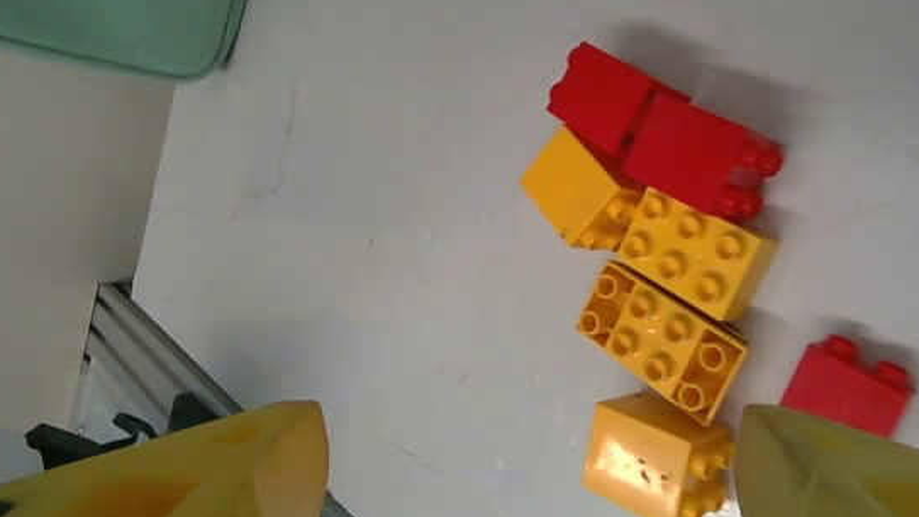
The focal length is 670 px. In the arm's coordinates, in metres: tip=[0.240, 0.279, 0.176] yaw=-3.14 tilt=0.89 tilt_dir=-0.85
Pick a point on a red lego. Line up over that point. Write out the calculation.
Red lego: at (836, 389)
Where the gripper would land: (827, 365)
Offset right in the picture ~ 0.002 m
Offset up in the picture ~ -0.007 m
Picture right, in the arm's axes = (cos(yaw), sin(yaw)) = (cos(-3.14), sin(-3.14)) = (-1.000, -0.002)
Picture up, in the arm's axes = (-sin(yaw), cos(yaw)) = (0.002, -1.000)
Move = offset right * picture right + offset up * picture up = 0.002 * (-1.000, -0.002) + (-0.007) * (0.002, -1.000) = (-0.002, 0.007) m
Target = tip + move = (0.240, 0.279) + (-0.002, 0.007) = (0.238, 0.286) m
Distance to move = sqrt((-0.002)**2 + 0.007**2) = 0.007 m
Lined up before the move (within 0.02 m)? 0.007 < 0.02, so yes
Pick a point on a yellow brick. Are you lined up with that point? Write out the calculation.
Yellow brick: at (697, 256)
Where the gripper would land: (827, 365)
Offset right in the picture ~ -0.040 m
Offset up in the picture ~ 0.035 m
Picture right, in the arm's axes = (cos(yaw), sin(yaw)) = (cos(-3.14), sin(-3.14)) = (-1.000, -0.002)
Picture up, in the arm's axes = (-sin(yaw), cos(yaw)) = (0.002, -1.000)
Move = offset right * picture right + offset up * picture up = -0.040 * (-1.000, -0.002) + 0.035 * (0.002, -1.000) = (0.040, -0.035) m
Target = tip + move = (0.240, 0.279) + (0.040, -0.035) = (0.280, 0.244) m
Distance to move = sqrt(0.040**2 + (-0.035)**2) = 0.053 m
Lined up (within 0.02 m)? 0.053 >= 0.02, so no
